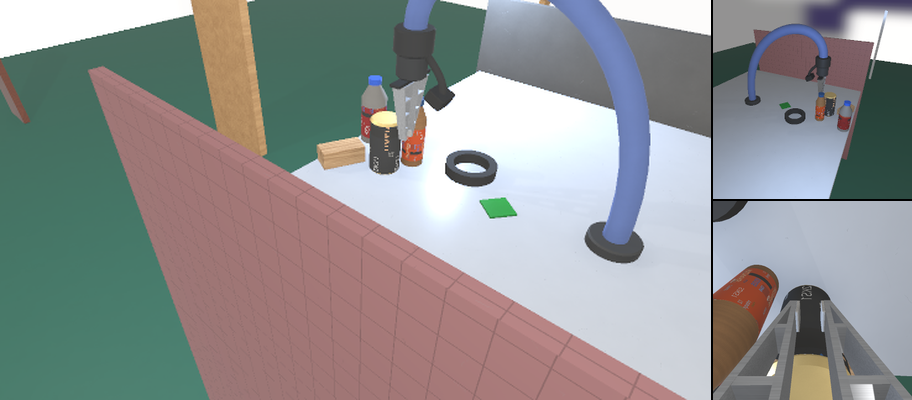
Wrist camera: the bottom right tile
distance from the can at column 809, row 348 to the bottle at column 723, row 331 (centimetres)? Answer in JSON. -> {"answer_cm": 5.2}
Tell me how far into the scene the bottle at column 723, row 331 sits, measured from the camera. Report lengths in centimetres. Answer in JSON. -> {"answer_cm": 8.9}
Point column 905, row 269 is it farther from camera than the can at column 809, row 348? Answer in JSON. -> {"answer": true}
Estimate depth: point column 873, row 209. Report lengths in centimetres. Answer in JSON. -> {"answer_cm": 16.3}
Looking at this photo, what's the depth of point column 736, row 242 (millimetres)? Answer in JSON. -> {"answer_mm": 175}
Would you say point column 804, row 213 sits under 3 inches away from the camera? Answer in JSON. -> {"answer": false}
